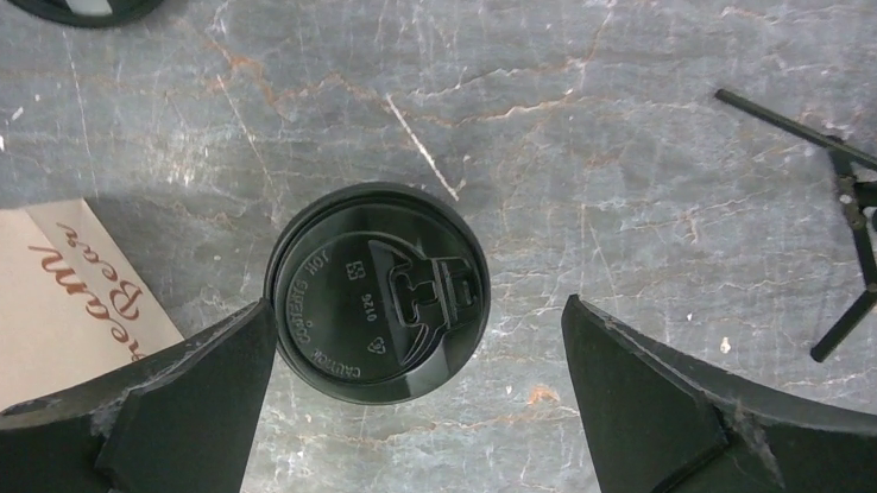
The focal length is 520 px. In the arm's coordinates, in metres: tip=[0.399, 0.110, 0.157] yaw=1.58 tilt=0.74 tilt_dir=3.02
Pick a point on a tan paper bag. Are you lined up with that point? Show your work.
Tan paper bag: pixel (43, 314)
Going straight down, the gripper lands at: (406, 281)
Error right in the image ≈ -0.143 m
Error up in the image ≈ -0.016 m
Image right, in the arm's axes = (cos(yaw), sin(yaw)) = (cos(1.58), sin(1.58)) = (-0.009, 1.000)
Image up, in the arm's axes = (-sin(yaw), cos(yaw)) = (-1.000, -0.009)
Move = error right × image right + error up × image up = -0.143 × (-0.009, 1.000) + (-0.016) × (-1.000, -0.009) = (0.017, -0.143) m
Goal = tip + move = (0.399, 0.110) + (0.017, -0.143) = (0.416, -0.033) m
Distance to move = √(0.017² + (-0.143)²) = 0.144 m
Lined up (within 0.02 m)? 0.144 ≥ 0.02, so no
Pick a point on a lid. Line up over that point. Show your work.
Lid: pixel (376, 275)
Going straight down, the gripper lands at: (406, 281)
Error right in the image ≈ -0.011 m
Error up in the image ≈ 0.002 m
Image right, in the arm's axes = (cos(yaw), sin(yaw)) = (cos(1.58), sin(1.58)) = (-0.009, 1.000)
Image up, in the arm's axes = (-sin(yaw), cos(yaw)) = (-1.000, -0.009)
Move = error right × image right + error up × image up = -0.011 × (-0.009, 1.000) + 0.002 × (-1.000, -0.009) = (-0.002, -0.011) m
Goal = tip + move = (0.399, 0.110) + (-0.002, -0.011) = (0.397, 0.099) m
Distance to move = √((-0.002)² + (-0.011)²) = 0.011 m
Lined up before moving (within 0.02 m)? 0.011 < 0.02, so yes
